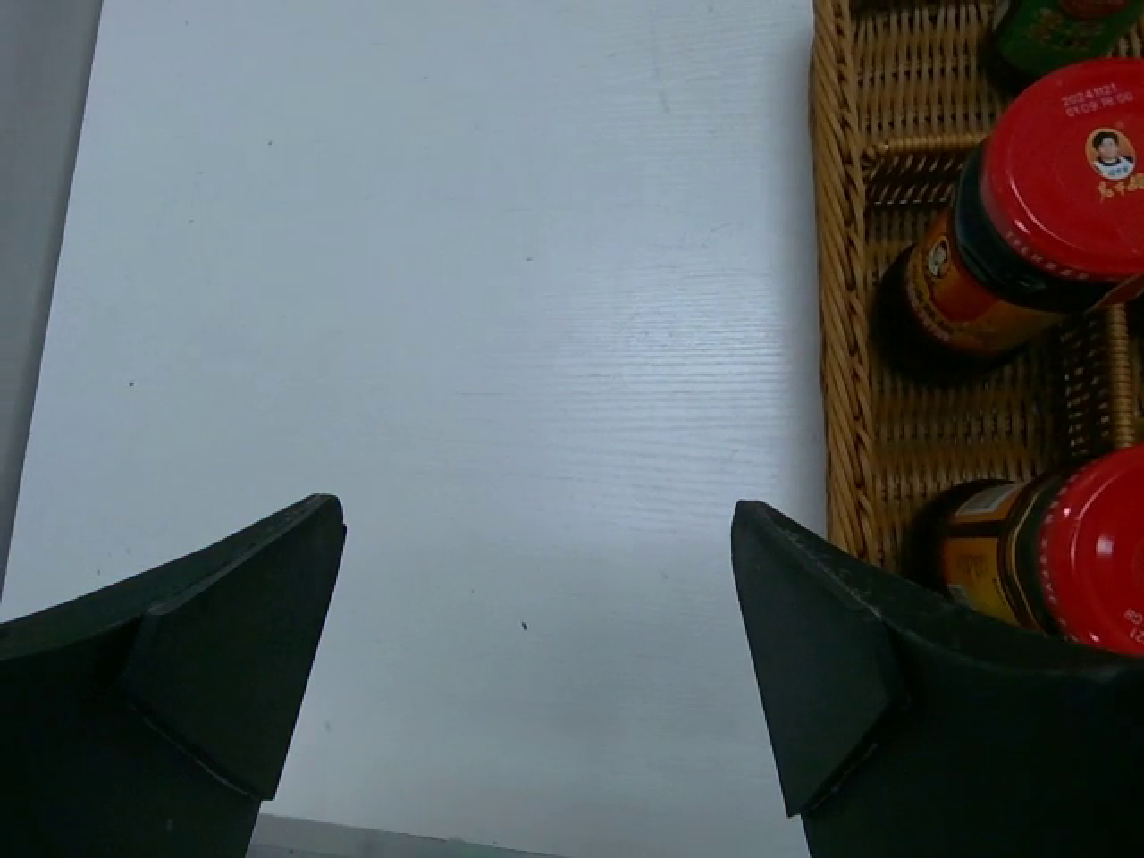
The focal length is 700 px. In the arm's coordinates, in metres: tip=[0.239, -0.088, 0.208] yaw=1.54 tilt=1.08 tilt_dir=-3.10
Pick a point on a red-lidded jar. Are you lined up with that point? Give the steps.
Red-lidded jar: pixel (1034, 245)
Where the gripper would land if it went straight down: (607, 548)
Gap right in the image ≈ 0.135 m
Gap up in the image ≈ 0.078 m
Image right, in the arm's axes = (cos(yaw), sin(yaw)) = (cos(1.54), sin(1.54)) = (0.031, 1.000)
Image up, in the arm's axes = (-sin(yaw), cos(yaw)) = (-1.000, 0.031)
Move = gap right · image right + gap up · image up = 0.135 · (0.031, 1.000) + 0.078 · (-1.000, 0.031) = (-0.074, 0.137) m
Target = tip + move = (0.239, -0.088) + (-0.074, 0.137) = (0.165, 0.049) m
Distance to move = √((-0.074)² + 0.137²) = 0.156 m
Lined up (within 0.02 m)? 0.156 ≥ 0.02, so no
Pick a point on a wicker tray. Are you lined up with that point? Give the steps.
Wicker tray: pixel (903, 102)
Where the gripper would land if it went straight down: (607, 548)
Gap right in the image ≈ 0.152 m
Gap up in the image ≈ 0.217 m
Image right, in the arm's axes = (cos(yaw), sin(yaw)) = (cos(1.54), sin(1.54)) = (0.031, 1.000)
Image up, in the arm's axes = (-sin(yaw), cos(yaw)) = (-1.000, 0.031)
Move = gap right · image right + gap up · image up = 0.152 · (0.031, 1.000) + 0.217 · (-1.000, 0.031) = (-0.212, 0.159) m
Target = tip + move = (0.239, -0.088) + (-0.212, 0.159) = (0.027, 0.071) m
Distance to move = √((-0.212)² + 0.159²) = 0.265 m
Lined up (within 0.02 m)? 0.265 ≥ 0.02, so no
